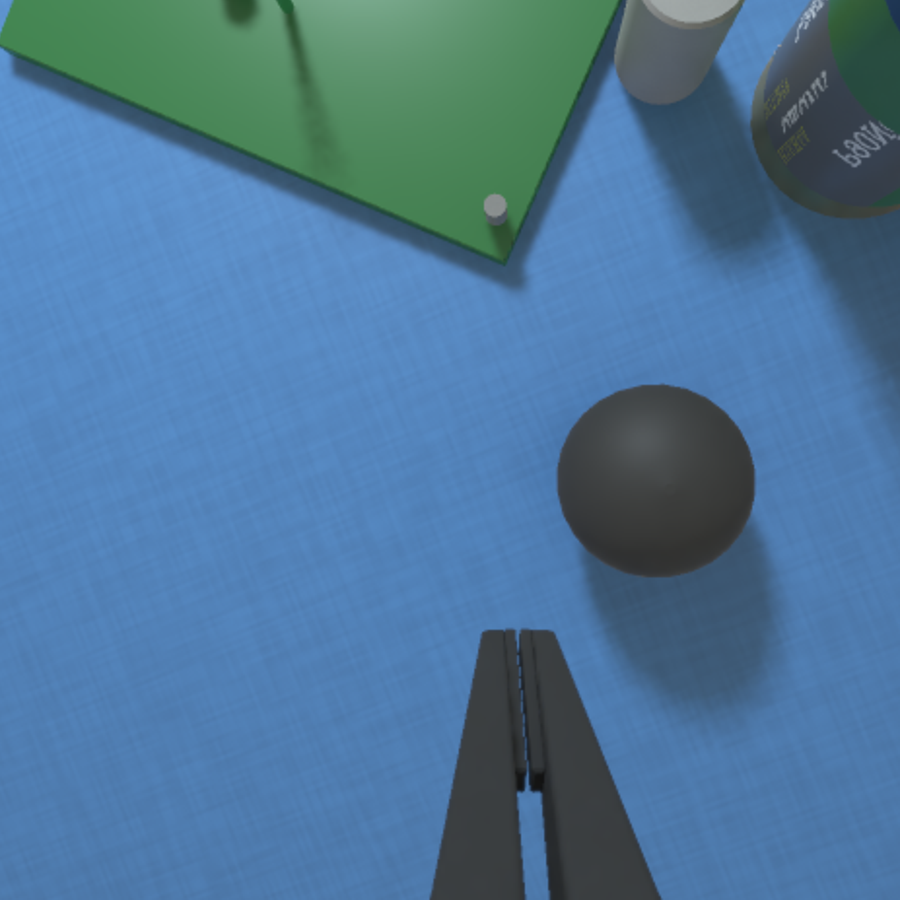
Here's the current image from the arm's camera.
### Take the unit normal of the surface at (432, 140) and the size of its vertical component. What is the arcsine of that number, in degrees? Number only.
90

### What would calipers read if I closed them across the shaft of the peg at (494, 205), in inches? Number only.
0.3

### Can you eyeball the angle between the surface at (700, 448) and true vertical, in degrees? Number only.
61

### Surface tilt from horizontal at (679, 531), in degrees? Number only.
25

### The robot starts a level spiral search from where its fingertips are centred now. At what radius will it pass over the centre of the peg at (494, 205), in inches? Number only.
4.0

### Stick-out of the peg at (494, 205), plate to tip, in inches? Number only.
0.5

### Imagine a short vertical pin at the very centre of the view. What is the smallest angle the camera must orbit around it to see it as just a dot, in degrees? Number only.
6

